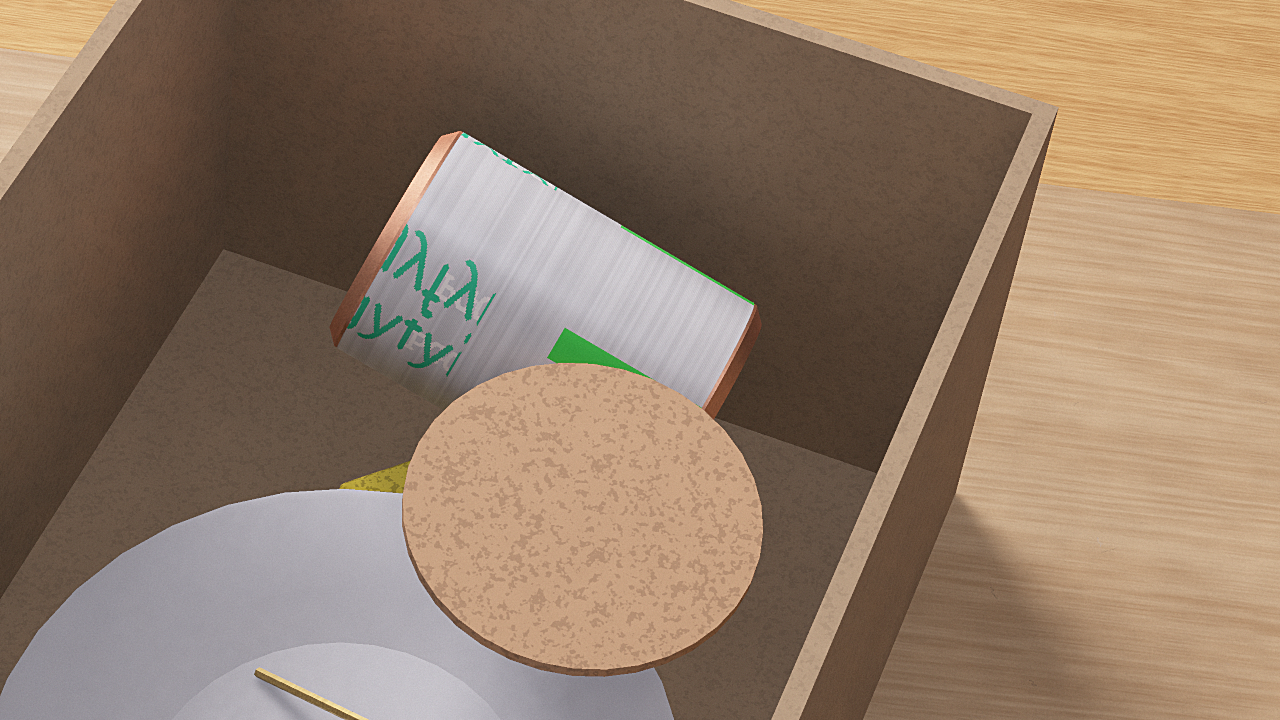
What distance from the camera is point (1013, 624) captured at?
3.909 feet

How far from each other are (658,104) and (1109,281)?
22.3 cm

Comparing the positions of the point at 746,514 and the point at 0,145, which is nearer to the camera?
the point at 746,514

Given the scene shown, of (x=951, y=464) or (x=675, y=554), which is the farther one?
(x=951, y=464)

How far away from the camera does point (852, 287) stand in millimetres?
1172

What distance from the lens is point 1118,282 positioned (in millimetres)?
1301

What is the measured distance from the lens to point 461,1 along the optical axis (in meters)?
1.147

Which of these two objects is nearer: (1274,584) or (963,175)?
(963,175)

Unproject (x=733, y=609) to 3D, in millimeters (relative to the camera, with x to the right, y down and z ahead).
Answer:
(26, 69, 1054)

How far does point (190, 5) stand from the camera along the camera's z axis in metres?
1.136

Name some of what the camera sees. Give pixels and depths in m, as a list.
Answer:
- coaster (582, 519): 1.064 m

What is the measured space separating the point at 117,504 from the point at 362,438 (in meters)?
0.082

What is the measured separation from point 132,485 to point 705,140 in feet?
0.685

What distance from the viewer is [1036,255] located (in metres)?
1.306

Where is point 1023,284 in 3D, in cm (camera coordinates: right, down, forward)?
(13.0, -2.6, 129.5)

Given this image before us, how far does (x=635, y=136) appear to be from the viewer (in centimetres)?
116.0

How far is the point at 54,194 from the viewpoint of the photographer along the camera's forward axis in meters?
1.072

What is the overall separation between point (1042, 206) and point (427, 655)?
337 millimetres
